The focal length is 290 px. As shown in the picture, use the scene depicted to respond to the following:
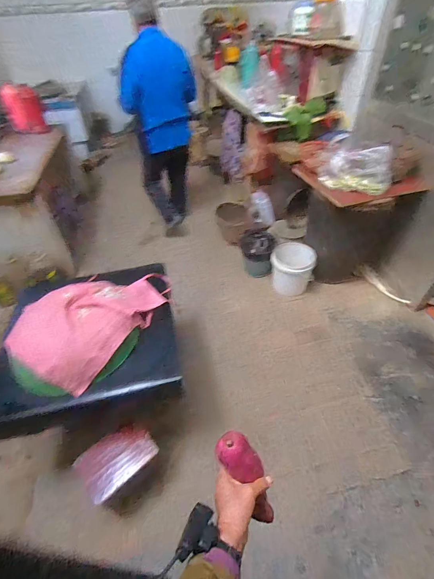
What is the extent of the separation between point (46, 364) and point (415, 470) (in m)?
1.570

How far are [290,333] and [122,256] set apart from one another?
4.834 feet

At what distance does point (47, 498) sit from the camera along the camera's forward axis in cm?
122.8

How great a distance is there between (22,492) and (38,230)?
1535mm

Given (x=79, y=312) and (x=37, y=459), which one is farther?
(x=37, y=459)

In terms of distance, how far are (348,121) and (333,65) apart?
353 mm

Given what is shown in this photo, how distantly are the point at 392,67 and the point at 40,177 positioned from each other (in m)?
2.351

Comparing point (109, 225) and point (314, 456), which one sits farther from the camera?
point (109, 225)

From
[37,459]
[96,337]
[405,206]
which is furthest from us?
[405,206]

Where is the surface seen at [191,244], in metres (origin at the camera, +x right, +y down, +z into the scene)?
(-0.215, -0.380, 2.443)

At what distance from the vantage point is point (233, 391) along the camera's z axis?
1.564 m

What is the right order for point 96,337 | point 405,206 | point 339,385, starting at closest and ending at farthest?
point 96,337
point 339,385
point 405,206

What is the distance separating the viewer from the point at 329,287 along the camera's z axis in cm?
198.8

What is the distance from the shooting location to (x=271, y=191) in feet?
7.199

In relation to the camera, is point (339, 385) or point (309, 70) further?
point (309, 70)

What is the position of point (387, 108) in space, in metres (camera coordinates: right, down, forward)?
(0.945, -1.000, 1.613)

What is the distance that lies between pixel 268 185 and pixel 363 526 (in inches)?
79.16

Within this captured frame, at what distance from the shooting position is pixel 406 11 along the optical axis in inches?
61.53

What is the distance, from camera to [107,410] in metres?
1.350

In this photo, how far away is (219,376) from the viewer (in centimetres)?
160.2

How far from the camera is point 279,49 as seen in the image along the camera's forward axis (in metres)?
2.195

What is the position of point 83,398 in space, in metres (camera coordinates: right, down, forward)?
(-0.471, 0.384, 1.035)

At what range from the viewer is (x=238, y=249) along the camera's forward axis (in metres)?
2.240
